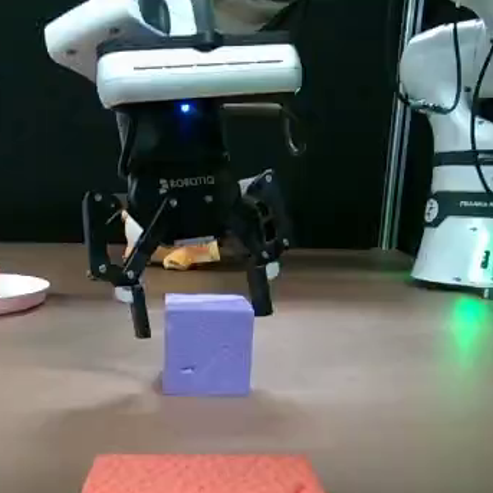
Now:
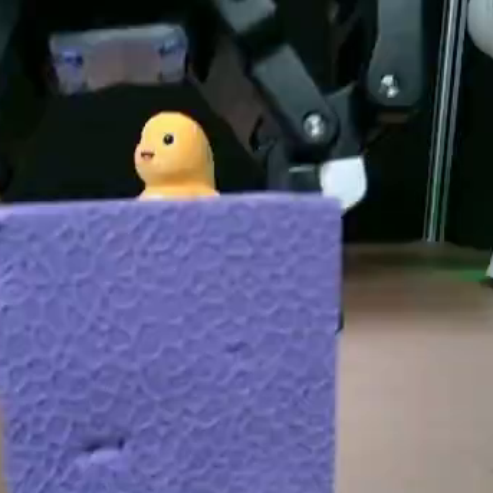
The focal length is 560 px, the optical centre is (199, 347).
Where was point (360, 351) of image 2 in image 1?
[290, 321]
